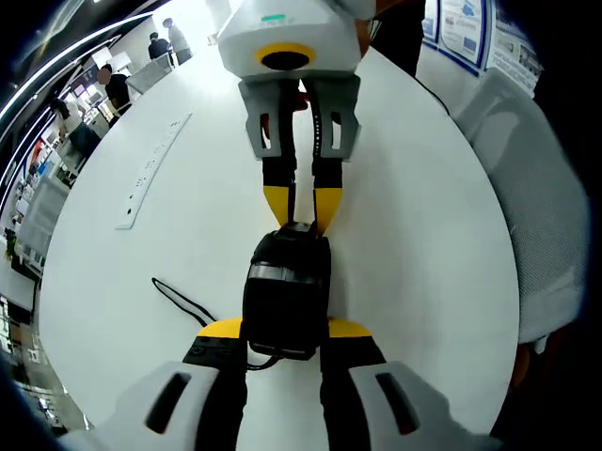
(1) The tape measure at (287,292) from the point at (281,200), distance? Tell me briefly.
Solution: Estimated: 8.6 cm.
(2) Estimate depth: the tape measure at (287,292). Answer in a sentence.
Solution: I'd estimate 8.7 cm.
(3) Let me know the depth of the point at (124,204). Tell me briefly.
Solution: Around 25.5 cm.
